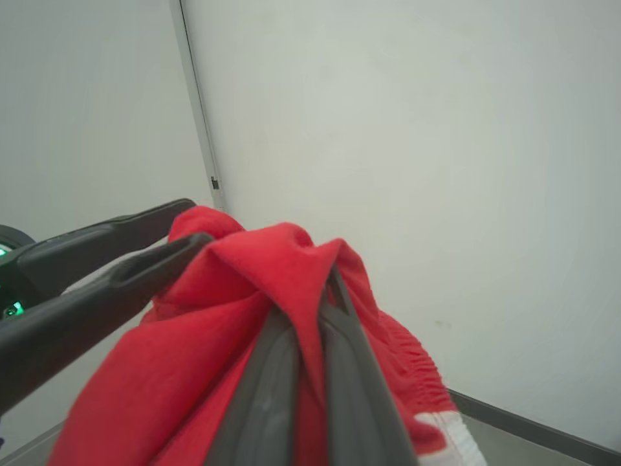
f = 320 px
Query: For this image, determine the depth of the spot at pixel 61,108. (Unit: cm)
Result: 65.5
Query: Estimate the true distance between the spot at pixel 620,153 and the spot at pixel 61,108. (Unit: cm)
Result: 94.1
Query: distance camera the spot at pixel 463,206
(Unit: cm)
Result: 51.9
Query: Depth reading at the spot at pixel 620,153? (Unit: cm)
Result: 36.8
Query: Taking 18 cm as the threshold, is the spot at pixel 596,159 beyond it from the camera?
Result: Yes
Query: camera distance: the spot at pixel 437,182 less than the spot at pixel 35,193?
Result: Yes
